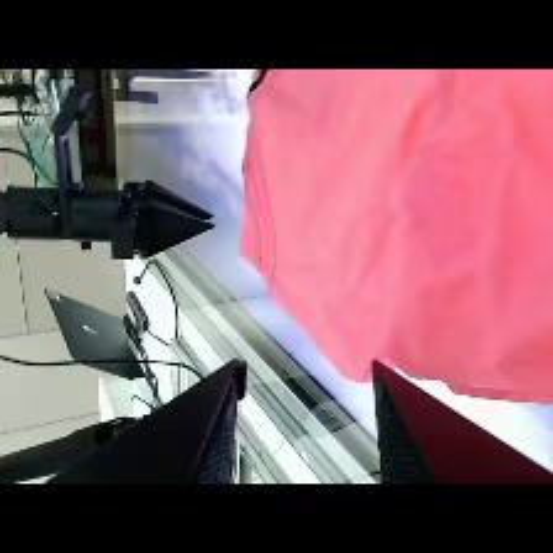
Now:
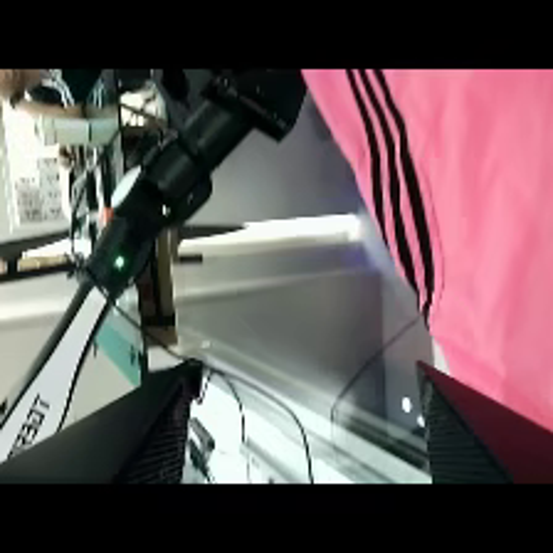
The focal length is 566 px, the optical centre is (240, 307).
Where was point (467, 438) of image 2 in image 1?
on the gripper
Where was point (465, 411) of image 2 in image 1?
on the gripper
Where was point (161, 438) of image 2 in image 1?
on the gripper
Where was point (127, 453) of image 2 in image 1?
on the gripper
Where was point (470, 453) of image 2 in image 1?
on the gripper
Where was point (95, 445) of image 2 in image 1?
on the gripper
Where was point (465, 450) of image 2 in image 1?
on the gripper
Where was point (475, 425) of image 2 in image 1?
on the gripper
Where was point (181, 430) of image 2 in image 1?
on the gripper
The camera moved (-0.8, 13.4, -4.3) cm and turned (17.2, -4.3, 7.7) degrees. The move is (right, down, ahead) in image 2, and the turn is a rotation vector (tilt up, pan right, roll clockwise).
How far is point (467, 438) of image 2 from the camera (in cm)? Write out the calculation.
In image 1: it moves with the camera, so can't triangulate
Depth by eye ≈ 12.7 cm
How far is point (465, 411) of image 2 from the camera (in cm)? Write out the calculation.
In image 1: it moves with the camera, so can't triangulate
Depth by eye ≈ 13.0 cm
